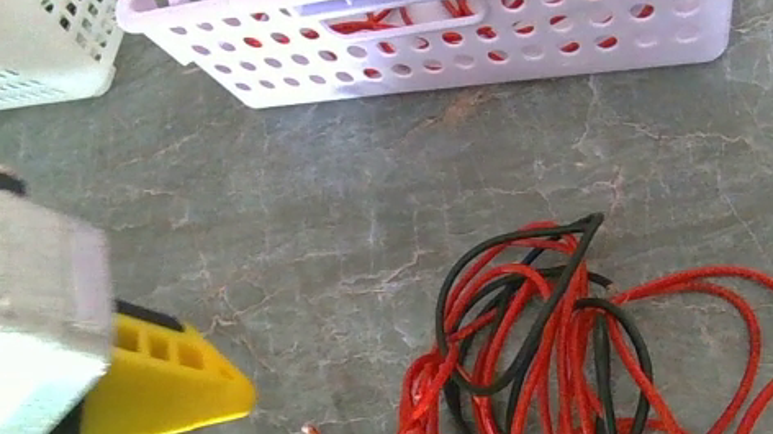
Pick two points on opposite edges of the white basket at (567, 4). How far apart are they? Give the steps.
True span ≈ 24.7 cm
Opposite edges: (118, 7), (731, 7)
Span in pixels = 731 − 118 = 613 px
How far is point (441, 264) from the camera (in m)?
0.271
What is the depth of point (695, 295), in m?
0.229
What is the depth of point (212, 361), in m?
0.227
